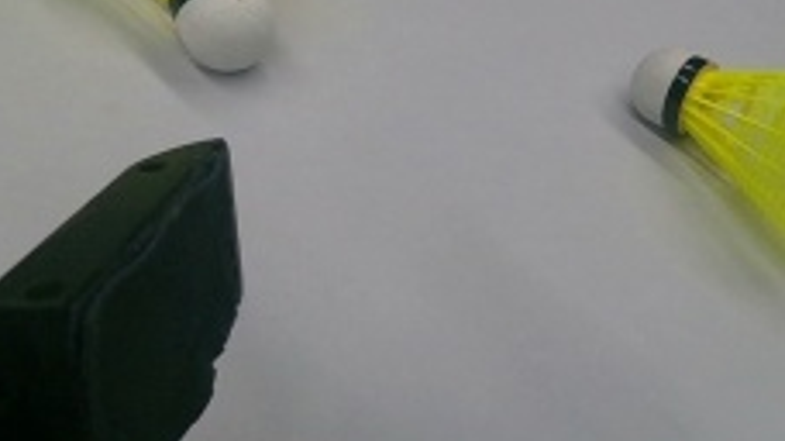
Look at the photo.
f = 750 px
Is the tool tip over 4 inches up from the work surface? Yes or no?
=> no
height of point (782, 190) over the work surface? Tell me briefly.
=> Its height is 1 inch.
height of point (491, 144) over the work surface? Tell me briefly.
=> It's 0 inches up.
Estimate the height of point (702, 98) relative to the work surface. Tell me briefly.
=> It's 1 inch up.
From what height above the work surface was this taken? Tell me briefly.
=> It's 6 inches up.
